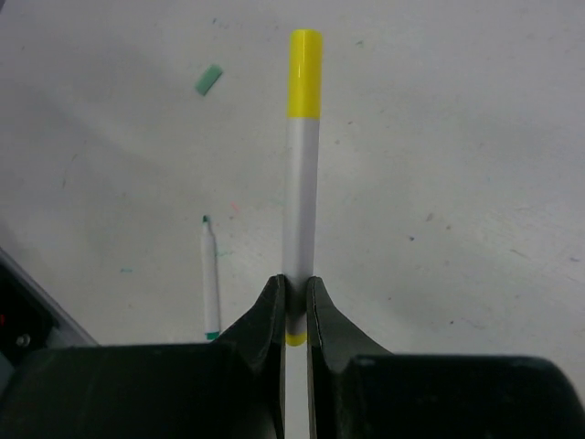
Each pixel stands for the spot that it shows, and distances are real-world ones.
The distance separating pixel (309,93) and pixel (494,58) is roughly 21.3 centimeters.
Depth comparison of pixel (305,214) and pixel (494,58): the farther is pixel (494,58).
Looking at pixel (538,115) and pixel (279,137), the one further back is pixel (279,137).
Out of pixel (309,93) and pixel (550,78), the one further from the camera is pixel (550,78).
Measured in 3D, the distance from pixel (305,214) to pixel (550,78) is 23.3 centimeters.
